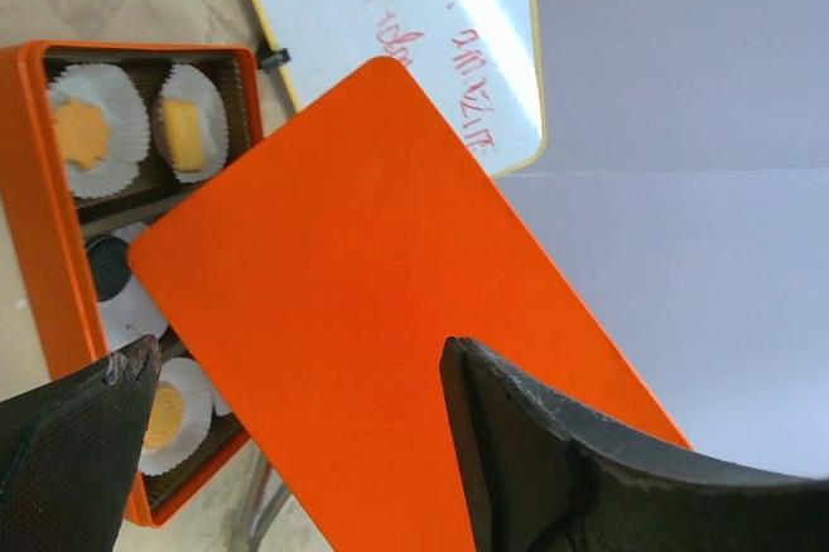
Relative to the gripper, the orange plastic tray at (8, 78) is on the left.
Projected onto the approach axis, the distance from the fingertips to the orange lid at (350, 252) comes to 14 centimetres.
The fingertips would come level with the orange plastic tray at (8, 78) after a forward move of 18 centimetres.
